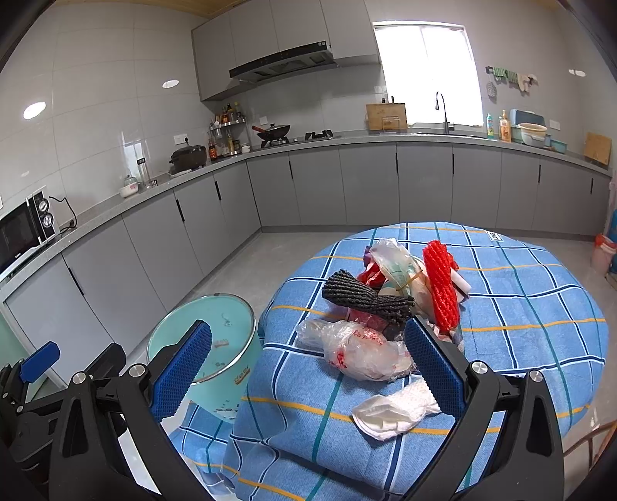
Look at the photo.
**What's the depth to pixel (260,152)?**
1.83 metres.

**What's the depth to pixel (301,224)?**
2.08 metres.

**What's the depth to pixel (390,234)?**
0.54 metres.

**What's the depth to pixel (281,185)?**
1.95 metres.

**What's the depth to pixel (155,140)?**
1.56 metres.

